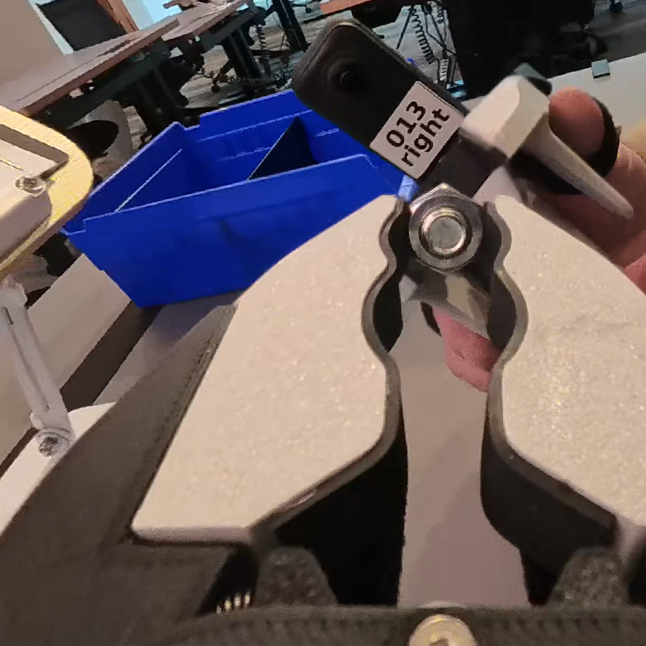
closer to viewer the point at (574, 178) vs the point at (40, 138):
the point at (574, 178)
the point at (92, 499) z distance from camera:
7.5 cm
sensor-to-point at (489, 10) distance:
193.9 cm
closer to camera (the point at (102, 405) vs the point at (46, 79)):
the point at (102, 405)
depth at the point at (535, 488):
6.6 cm
direct distance the point at (574, 178)–the point at (92, 499):
14.2 cm
the point at (102, 405) / the point at (489, 10) distance:
204.9 cm
